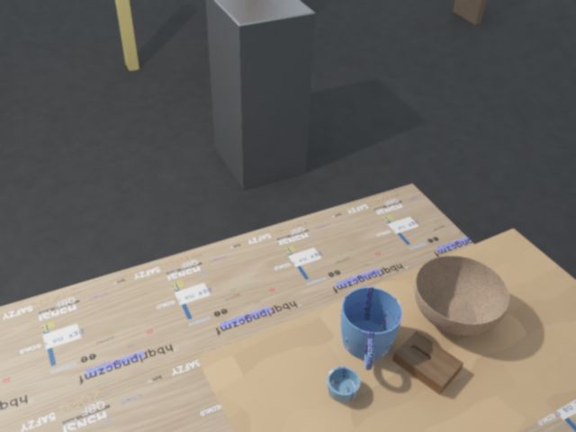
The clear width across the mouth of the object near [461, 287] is 0.149 m.
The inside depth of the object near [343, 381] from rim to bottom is 0.019 m.
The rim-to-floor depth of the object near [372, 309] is 0.074 m.
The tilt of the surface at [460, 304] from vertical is 89 degrees.
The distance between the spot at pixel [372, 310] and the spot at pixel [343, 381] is 0.135 m.
